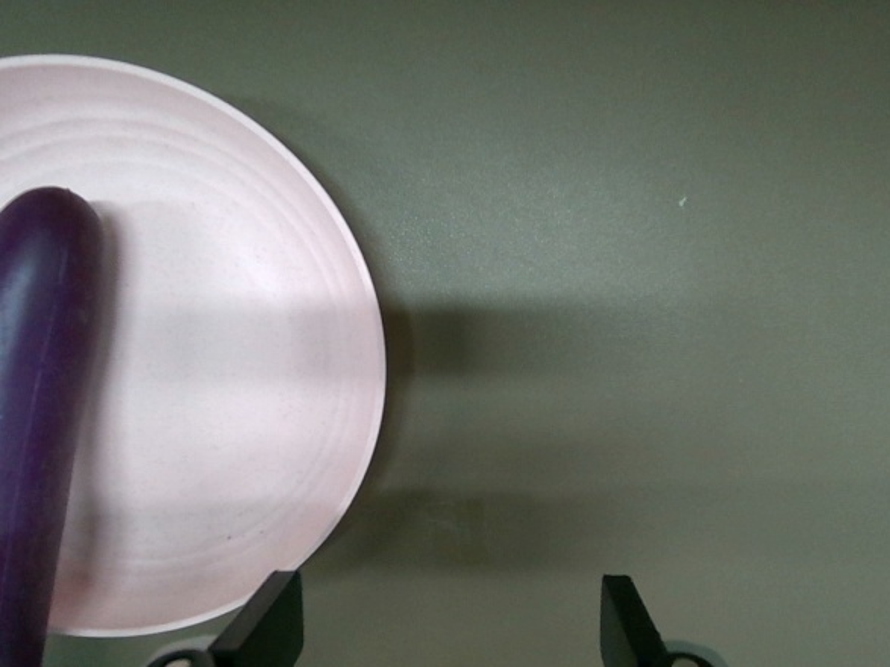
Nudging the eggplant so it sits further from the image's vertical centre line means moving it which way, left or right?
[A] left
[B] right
A
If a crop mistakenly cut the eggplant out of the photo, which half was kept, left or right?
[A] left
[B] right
B
